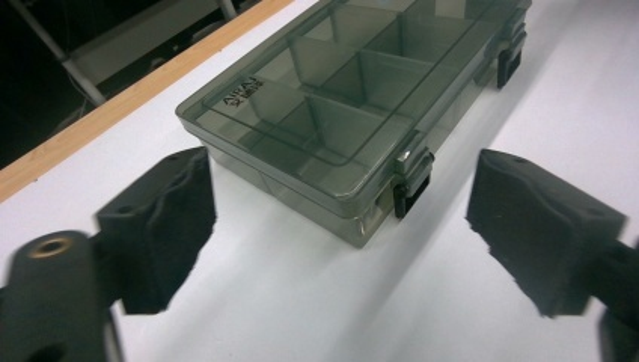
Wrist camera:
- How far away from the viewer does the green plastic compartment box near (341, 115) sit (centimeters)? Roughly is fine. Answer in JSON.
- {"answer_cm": 17}
